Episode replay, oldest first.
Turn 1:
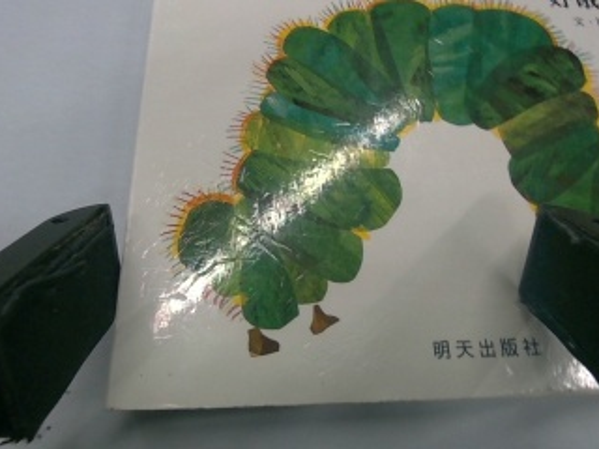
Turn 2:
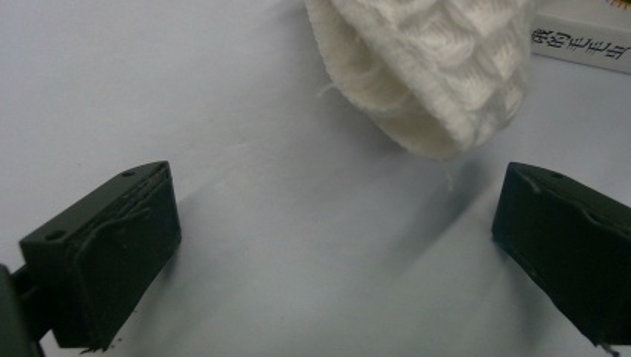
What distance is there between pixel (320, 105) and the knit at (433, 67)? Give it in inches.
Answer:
2.3in
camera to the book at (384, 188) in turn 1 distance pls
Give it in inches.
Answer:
3.7in
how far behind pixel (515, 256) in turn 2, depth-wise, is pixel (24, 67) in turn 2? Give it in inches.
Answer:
1.6in
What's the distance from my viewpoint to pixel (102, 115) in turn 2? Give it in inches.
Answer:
4.3in
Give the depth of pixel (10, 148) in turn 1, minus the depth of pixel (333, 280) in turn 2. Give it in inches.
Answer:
1.1in
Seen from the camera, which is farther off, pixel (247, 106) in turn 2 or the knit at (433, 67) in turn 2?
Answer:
pixel (247, 106) in turn 2
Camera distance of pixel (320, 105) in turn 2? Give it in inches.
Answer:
4.4in
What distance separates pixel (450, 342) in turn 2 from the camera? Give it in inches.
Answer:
3.3in
